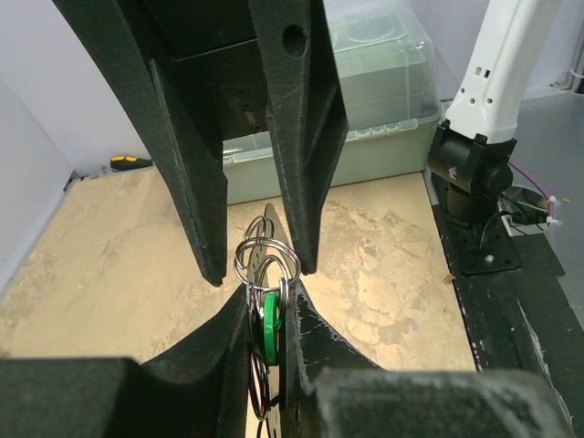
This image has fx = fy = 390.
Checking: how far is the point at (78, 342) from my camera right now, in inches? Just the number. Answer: 21.7
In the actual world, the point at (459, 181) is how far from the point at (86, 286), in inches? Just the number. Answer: 22.5
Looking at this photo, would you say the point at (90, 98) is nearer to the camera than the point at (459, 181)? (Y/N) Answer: N.
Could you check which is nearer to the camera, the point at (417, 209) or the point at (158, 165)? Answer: point at (158, 165)
